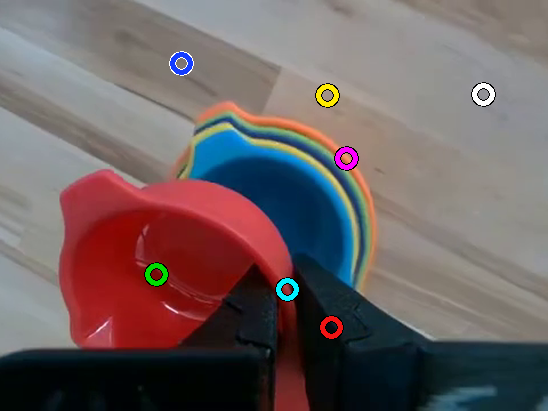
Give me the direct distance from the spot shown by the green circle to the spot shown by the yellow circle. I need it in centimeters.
About 11cm
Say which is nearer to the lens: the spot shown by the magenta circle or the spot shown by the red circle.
The spot shown by the red circle
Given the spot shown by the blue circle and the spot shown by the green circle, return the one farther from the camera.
The spot shown by the blue circle
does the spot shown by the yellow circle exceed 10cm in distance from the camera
Yes
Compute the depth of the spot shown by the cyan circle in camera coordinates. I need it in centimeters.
About 9cm
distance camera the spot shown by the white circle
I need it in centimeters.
About 17cm
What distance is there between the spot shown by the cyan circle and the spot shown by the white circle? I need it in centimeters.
About 14cm
